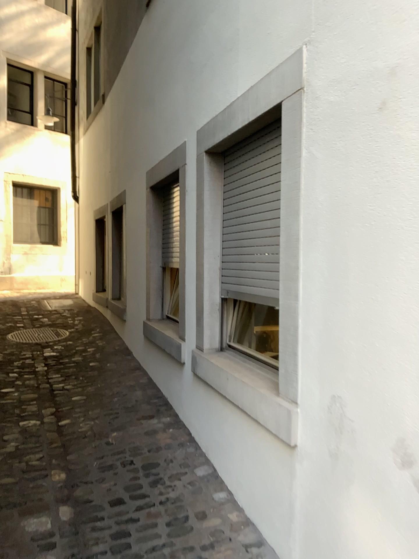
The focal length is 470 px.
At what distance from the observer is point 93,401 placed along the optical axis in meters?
3.44

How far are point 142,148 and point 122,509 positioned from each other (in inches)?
122

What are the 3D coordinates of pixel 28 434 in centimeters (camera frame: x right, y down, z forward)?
(-114, 98, 292)

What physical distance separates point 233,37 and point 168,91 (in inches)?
49.5

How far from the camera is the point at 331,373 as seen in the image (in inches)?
59.9

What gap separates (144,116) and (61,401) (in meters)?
2.55

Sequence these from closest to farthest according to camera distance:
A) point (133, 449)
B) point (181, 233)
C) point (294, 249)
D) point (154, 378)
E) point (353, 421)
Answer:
point (353, 421) → point (294, 249) → point (133, 449) → point (181, 233) → point (154, 378)

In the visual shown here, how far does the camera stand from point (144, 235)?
4160 millimetres

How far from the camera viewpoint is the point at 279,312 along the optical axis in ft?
5.98

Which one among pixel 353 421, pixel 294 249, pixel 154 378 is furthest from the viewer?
pixel 154 378

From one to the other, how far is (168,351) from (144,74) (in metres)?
2.54

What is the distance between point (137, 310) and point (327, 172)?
3161 millimetres

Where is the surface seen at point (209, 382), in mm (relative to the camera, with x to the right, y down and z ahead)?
(-5, 584, 2617)

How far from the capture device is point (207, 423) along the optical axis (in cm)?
268

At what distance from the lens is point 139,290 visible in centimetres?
435

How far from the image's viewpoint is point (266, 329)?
2367 millimetres

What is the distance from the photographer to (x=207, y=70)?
8.68 ft

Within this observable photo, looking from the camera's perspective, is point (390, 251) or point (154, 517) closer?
point (390, 251)

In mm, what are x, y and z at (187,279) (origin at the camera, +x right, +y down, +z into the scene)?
(-145, 10, 2973)

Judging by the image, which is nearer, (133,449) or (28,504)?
(28,504)

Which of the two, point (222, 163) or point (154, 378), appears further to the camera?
point (154, 378)

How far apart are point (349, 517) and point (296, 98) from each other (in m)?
1.41

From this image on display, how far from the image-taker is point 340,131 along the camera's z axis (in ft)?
4.80
